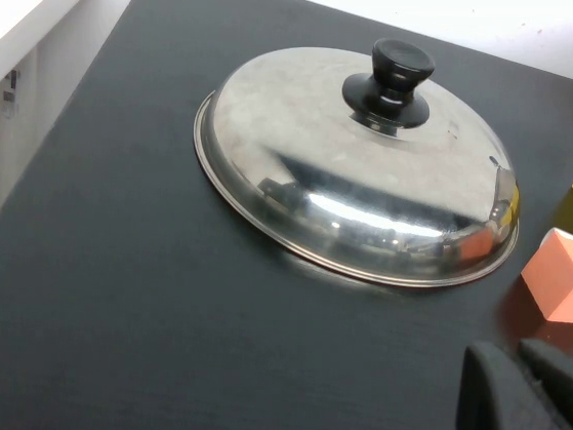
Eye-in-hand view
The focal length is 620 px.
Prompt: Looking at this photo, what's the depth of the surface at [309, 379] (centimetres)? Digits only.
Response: 26.3

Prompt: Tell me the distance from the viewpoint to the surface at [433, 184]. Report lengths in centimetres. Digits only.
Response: 34.3

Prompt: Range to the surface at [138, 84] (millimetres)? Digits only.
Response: 413

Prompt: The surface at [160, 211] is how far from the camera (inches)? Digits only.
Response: 12.6

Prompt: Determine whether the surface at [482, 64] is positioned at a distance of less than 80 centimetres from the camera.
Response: Yes.

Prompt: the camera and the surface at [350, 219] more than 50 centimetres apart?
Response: No.

